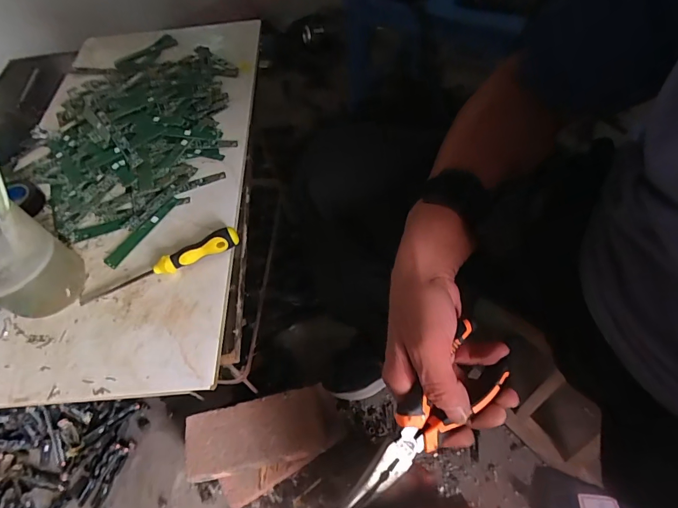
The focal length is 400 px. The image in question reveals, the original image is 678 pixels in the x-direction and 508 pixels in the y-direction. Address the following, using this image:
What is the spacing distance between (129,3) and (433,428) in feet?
4.620

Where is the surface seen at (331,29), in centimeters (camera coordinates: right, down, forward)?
(-1.7, -59.2, 105.7)

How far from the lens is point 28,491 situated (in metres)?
0.695

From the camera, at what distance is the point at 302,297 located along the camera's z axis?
0.810 meters

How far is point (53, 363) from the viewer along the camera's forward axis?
0.363m

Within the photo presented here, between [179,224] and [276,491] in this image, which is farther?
[276,491]

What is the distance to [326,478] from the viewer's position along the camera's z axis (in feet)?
2.242

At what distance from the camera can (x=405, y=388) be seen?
28.3 cm

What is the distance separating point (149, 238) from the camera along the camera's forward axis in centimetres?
43.1

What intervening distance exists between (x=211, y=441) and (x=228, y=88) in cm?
53.5

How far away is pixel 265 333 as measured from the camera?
2.722ft

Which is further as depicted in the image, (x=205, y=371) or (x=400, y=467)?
(x=205, y=371)

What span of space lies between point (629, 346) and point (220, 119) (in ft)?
1.659

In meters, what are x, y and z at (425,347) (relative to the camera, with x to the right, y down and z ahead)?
(0.057, 0.062, 0.260)

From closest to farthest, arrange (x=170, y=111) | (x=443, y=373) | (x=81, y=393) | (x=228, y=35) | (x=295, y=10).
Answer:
(x=443, y=373) < (x=81, y=393) < (x=170, y=111) < (x=228, y=35) < (x=295, y=10)

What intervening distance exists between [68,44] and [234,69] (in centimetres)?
77.5

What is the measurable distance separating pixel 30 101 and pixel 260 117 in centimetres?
51.7

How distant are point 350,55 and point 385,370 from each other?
3.255 ft

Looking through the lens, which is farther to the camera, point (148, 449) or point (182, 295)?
point (148, 449)

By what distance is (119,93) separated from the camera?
51.2 centimetres

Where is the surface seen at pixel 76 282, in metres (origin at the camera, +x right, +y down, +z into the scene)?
(-0.253, 0.027, 0.395)

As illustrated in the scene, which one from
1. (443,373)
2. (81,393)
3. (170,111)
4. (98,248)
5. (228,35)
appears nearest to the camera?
(443,373)

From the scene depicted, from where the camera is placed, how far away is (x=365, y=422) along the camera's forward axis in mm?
721
